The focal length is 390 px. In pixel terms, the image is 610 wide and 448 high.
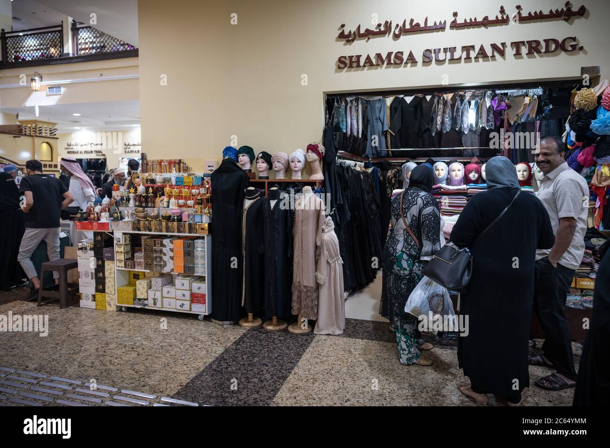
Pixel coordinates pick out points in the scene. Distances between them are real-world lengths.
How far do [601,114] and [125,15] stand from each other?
6.33 metres

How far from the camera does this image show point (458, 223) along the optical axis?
244 cm

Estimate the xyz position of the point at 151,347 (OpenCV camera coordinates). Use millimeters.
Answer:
(-1413, 1133, 3607)

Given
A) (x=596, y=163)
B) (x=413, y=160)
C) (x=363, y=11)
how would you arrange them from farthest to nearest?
1. (x=413, y=160)
2. (x=363, y=11)
3. (x=596, y=163)

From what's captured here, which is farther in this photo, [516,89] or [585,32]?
[516,89]

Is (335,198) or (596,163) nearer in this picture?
(596,163)

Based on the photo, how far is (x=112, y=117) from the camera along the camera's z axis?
40.1ft

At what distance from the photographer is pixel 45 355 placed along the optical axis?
3.43m

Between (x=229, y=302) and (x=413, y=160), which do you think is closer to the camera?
(x=229, y=302)

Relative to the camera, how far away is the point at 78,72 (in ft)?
32.6

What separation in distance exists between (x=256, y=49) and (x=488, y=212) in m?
3.35

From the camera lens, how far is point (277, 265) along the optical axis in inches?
157

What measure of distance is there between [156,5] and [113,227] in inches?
111

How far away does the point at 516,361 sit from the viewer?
2.42 m

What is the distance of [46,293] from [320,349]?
3.64 metres

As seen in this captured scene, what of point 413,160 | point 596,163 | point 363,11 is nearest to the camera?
point 596,163

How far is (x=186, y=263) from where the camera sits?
4.33 metres

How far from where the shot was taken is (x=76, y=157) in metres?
15.2

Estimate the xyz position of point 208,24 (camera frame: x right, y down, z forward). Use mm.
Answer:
(-1160, -2395, 4695)

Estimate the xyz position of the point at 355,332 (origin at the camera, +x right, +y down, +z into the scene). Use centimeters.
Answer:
(51, 109, 395)

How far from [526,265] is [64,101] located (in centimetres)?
1145

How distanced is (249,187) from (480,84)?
257cm

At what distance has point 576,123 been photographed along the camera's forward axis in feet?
11.4
